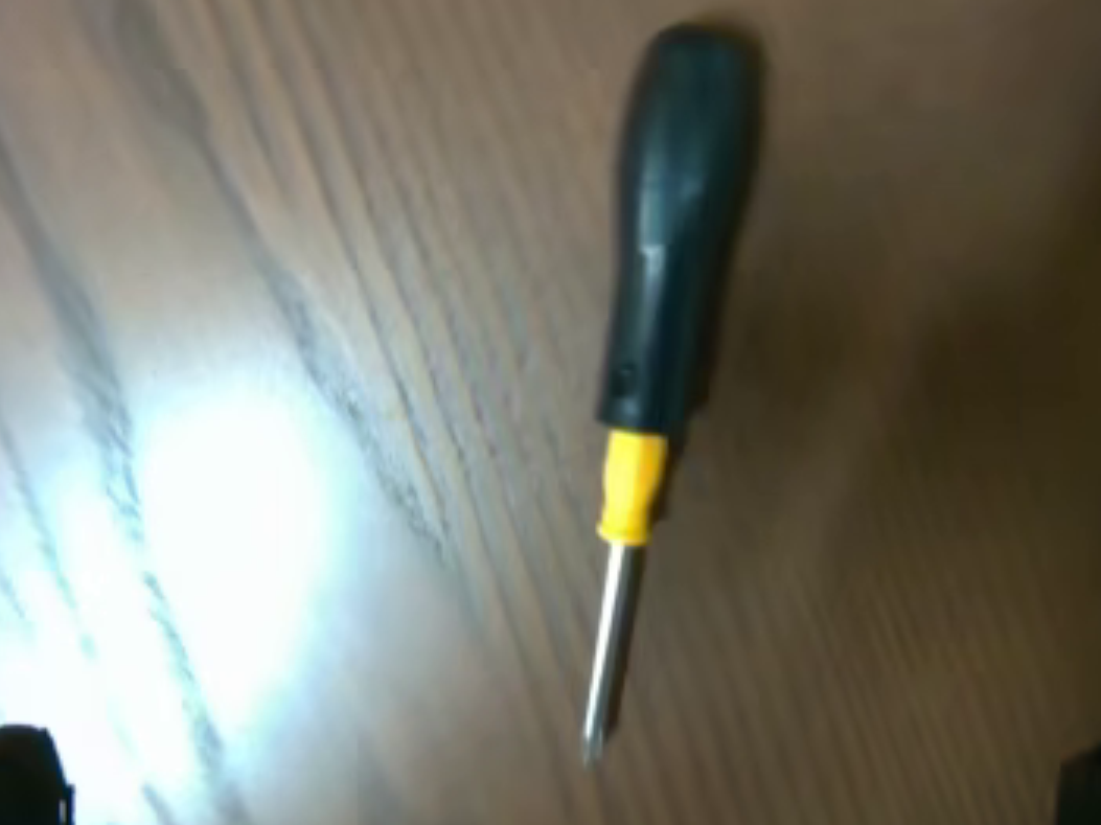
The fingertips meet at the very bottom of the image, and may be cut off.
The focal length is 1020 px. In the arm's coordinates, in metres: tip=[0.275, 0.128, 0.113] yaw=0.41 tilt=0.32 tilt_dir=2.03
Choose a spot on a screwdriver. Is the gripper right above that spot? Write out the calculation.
Screwdriver: pixel (694, 98)
Spot straight below the gripper: (568, 509)
Gap right in the picture ≈ 0.022 m
Gap up in the picture ≈ 0.082 m
Picture right, in the arm's axes = (cos(yaw), sin(yaw)) = (cos(0.41), sin(0.41)) = (0.917, 0.399)
Picture up, in the arm's axes = (-sin(yaw), cos(yaw)) = (-0.399, 0.917)
Move = gap right × picture right + gap up × picture up = 0.022 × (0.917, 0.399) + 0.082 × (-0.399, 0.917) = (-0.013, 0.084) m
Target = tip + move = (0.275, 0.128) + (-0.013, 0.084) = (0.262, 0.212) m
Length of the move = √((-0.013)² + 0.084²) = 0.085 m
Lined up (within 0.02 m)? 0.085 ≥ 0.02, so no
